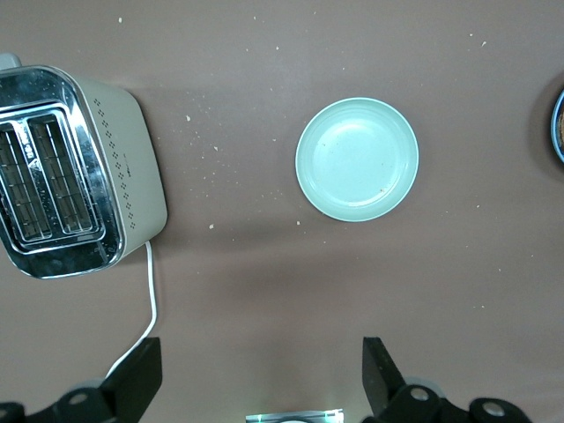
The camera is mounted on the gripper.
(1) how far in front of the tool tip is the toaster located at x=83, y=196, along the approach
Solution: ~24.6 cm
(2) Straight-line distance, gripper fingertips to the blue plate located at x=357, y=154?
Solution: ~44.9 cm
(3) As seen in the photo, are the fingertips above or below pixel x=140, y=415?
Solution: above
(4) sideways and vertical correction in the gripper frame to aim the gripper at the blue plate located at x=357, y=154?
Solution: right by 12.9 cm and up by 12.7 cm
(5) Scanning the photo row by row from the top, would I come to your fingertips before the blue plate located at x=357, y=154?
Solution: no
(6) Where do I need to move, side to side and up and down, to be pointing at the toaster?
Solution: left by 23.0 cm and up by 6.4 cm
